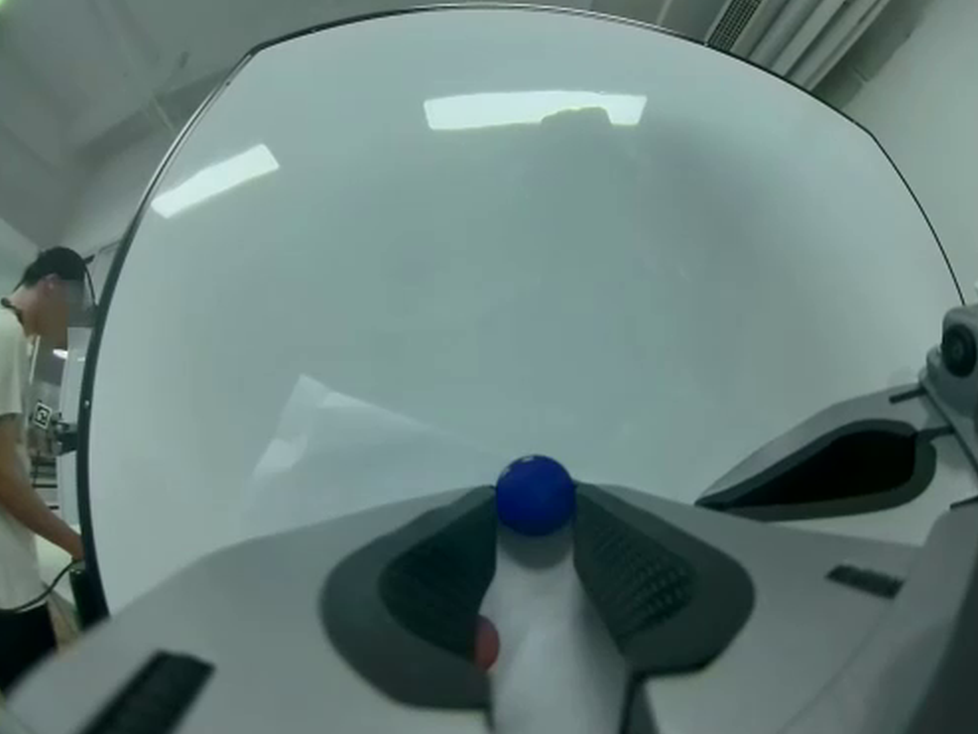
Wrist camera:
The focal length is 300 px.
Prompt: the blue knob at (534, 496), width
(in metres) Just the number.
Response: 0.028

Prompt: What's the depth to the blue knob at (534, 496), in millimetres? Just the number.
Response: 99

